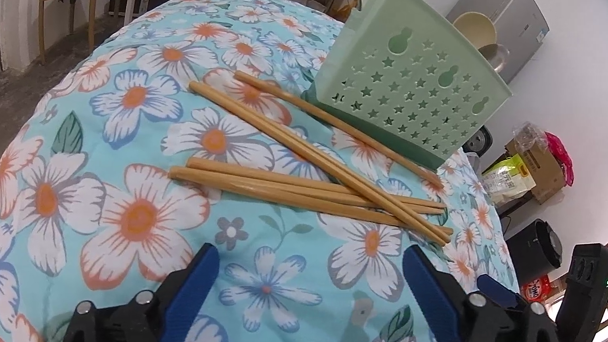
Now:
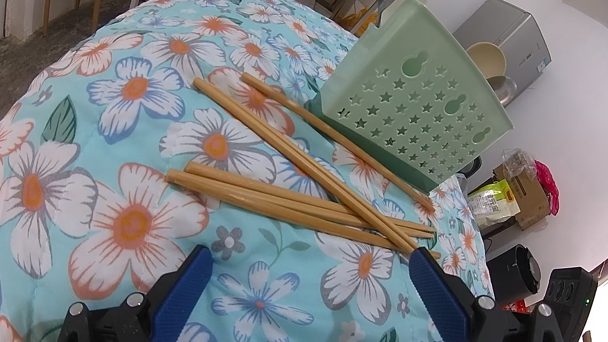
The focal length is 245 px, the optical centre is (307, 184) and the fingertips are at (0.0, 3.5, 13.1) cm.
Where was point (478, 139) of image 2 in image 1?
[478, 109]
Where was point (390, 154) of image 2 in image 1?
[391, 133]
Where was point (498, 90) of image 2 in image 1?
[492, 58]
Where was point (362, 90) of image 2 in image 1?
[353, 73]
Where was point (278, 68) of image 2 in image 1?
[270, 64]
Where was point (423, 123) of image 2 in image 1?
[419, 99]
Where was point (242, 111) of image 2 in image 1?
[238, 106]
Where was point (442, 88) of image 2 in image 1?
[432, 62]
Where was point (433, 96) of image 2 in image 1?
[424, 71]
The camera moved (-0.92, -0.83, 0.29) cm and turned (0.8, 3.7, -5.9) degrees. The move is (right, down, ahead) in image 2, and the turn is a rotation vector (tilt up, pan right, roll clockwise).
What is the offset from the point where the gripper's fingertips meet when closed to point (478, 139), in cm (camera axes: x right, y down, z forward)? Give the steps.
In image 1: (478, 109)
Lens distortion: too large to triangulate
Depth ≈ 20.3 cm
Right of the camera ≈ 17.6 cm
Down from the camera ≈ -4.6 cm
Offset = (right, down, depth) - fingertips = (17.6, -4.6, 20.3) - (0.0, 3.5, 13.1) = (17.6, -8.1, 7.2) cm
Would closing now pinch that exact spot? no
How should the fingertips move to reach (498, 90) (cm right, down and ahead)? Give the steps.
In image 1: (492, 58)
Lens distortion: too large to triangulate
Depth ≈ 18.1 cm
Right of the camera ≈ 19.8 cm
Down from the camera ≈ -9.7 cm
Offset = (right, down, depth) - fingertips = (19.8, -9.7, 18.1) - (0.0, 3.5, 13.1) = (19.8, -13.2, 5.0) cm
Would closing now pinch that exact spot? no
